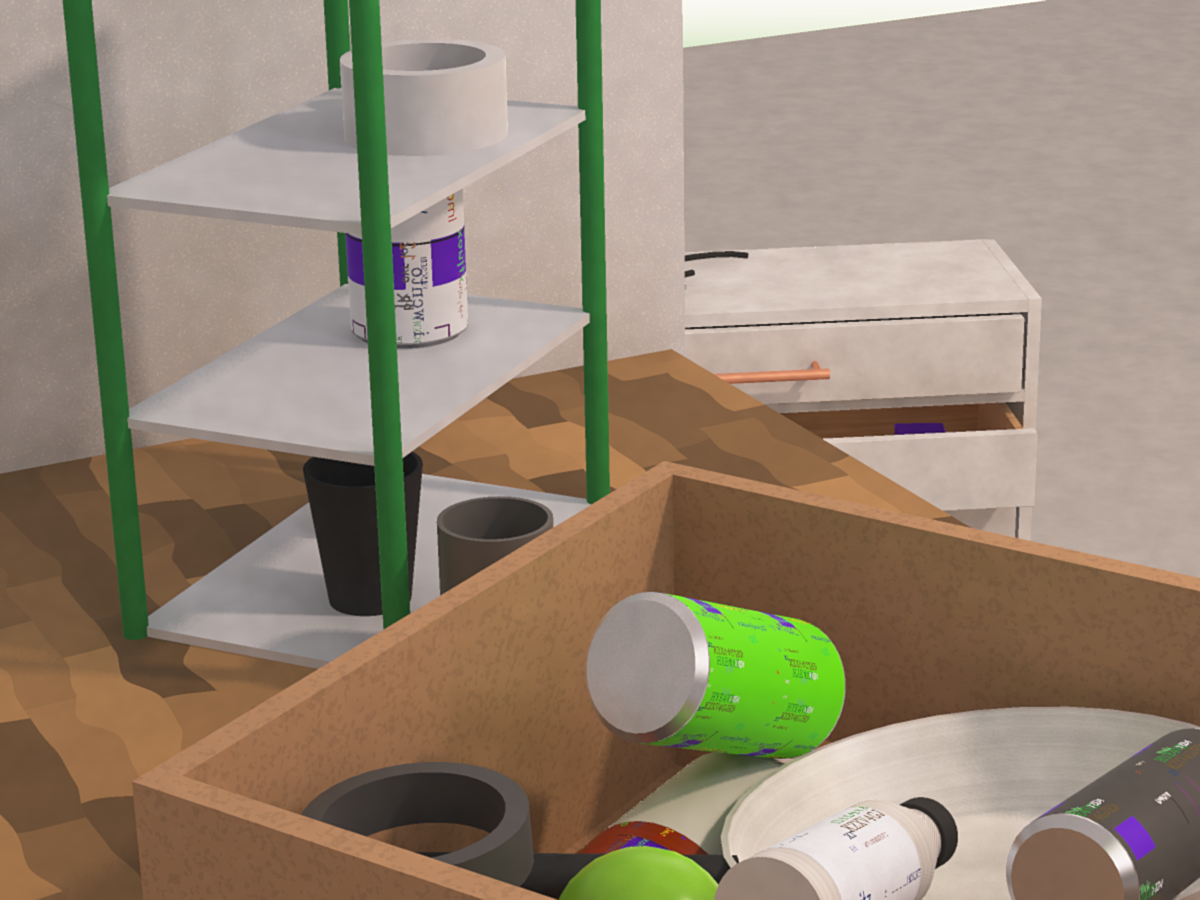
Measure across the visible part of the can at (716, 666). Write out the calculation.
True span ≈ 6.5 cm
Edges: (704, 750), (725, 605)
Span in the image = √((725 − 704)² + (750 − 605)²) = 147 px
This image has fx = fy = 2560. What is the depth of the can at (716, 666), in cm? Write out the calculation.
Depth = focal length × true span ÷ span in the image = 2560 × 6.5 ÷ 147 = 113.2 cm
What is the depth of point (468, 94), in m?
1.502
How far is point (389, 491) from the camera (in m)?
1.419
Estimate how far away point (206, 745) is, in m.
1.042
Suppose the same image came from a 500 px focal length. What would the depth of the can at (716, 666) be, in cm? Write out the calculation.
Depth = focal length × true span ÷ span in the image = 500 × 6.5 ÷ 147 = 22.1 cm
